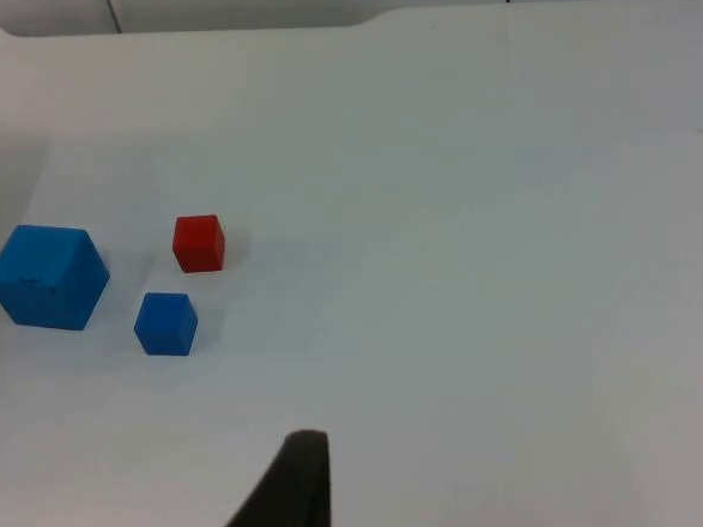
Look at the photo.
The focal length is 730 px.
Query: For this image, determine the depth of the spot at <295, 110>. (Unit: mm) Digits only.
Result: 644
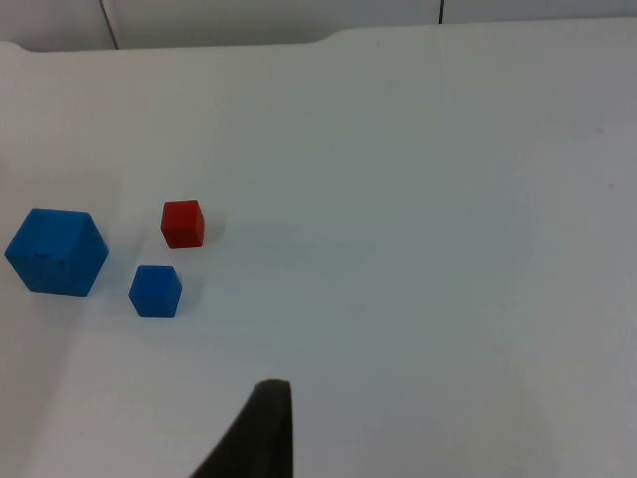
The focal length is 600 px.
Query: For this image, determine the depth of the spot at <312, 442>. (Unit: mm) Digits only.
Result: 404
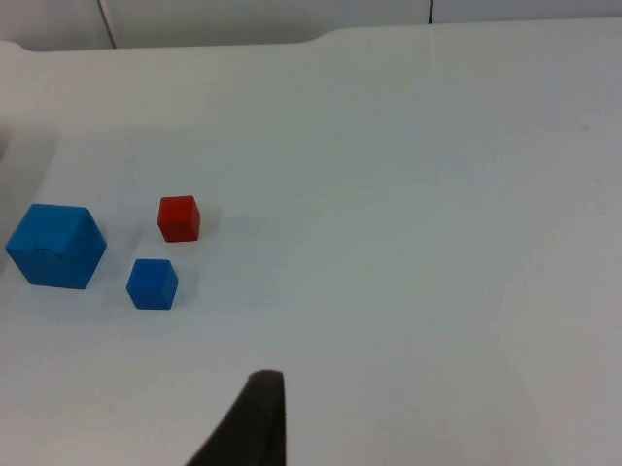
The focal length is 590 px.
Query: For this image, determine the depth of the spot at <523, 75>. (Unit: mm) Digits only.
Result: 651
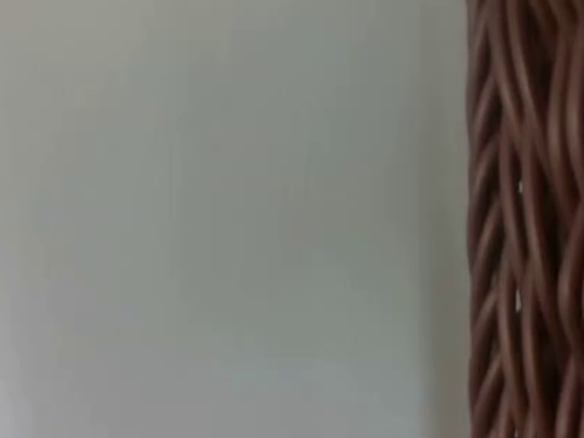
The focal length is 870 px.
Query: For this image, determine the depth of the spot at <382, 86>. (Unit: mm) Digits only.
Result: 254
